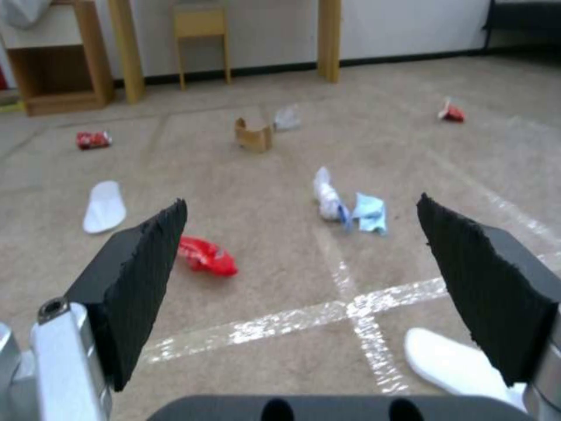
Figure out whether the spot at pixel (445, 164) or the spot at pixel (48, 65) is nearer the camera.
spot at pixel (445, 164)

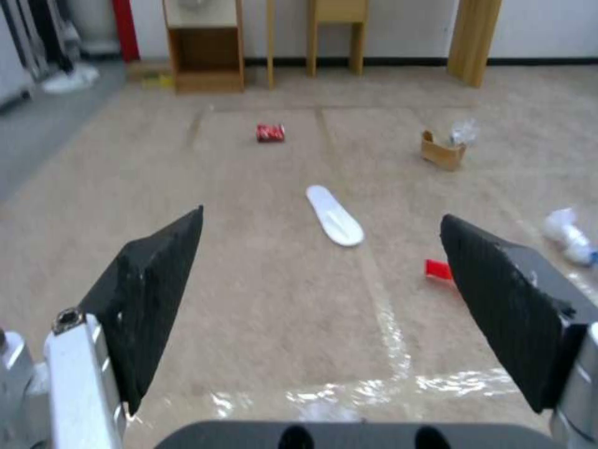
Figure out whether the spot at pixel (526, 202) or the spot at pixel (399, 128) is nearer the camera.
spot at pixel (526, 202)

